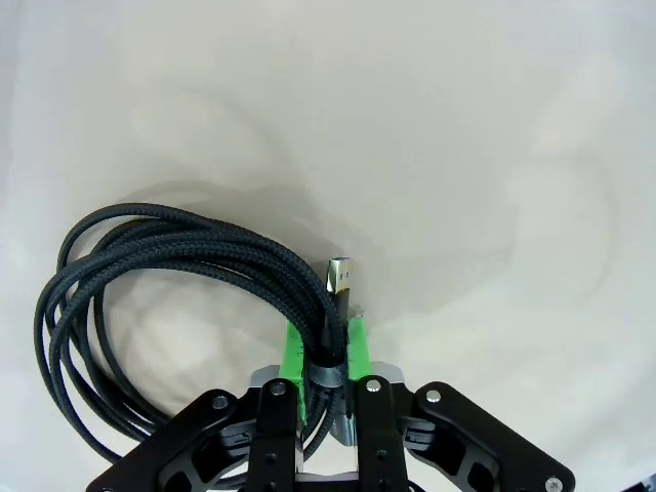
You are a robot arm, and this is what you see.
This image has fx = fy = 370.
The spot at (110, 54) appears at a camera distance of 4.1 in.
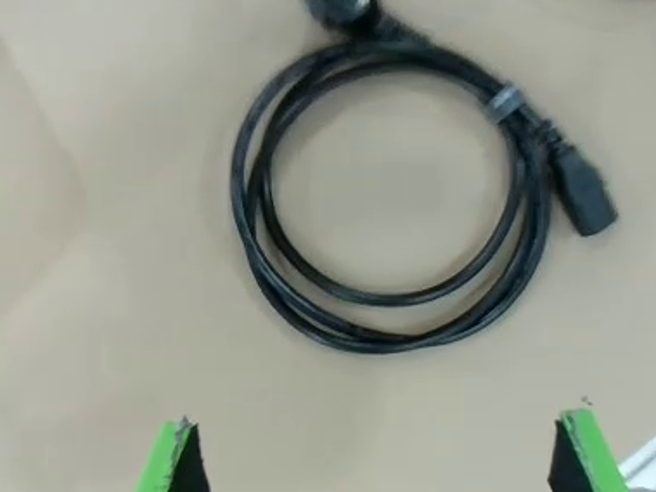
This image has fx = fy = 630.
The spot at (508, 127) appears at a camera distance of 11.6 in.
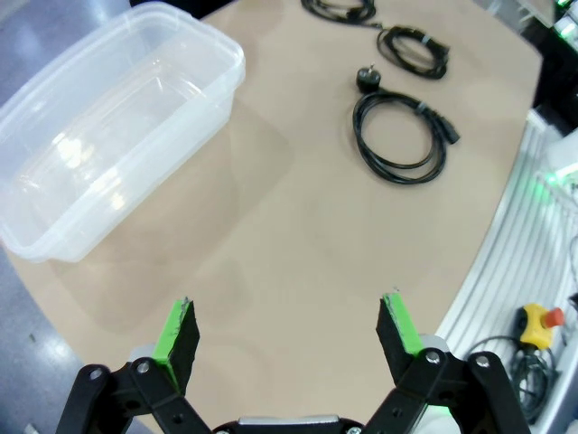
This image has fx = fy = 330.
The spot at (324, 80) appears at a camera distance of 19.0 in.
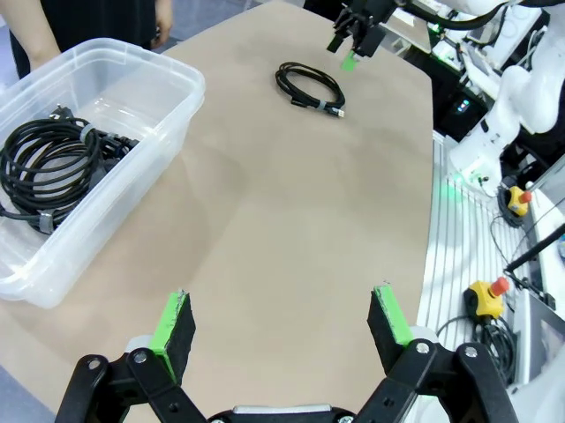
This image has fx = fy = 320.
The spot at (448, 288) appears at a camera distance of 25.6 in.
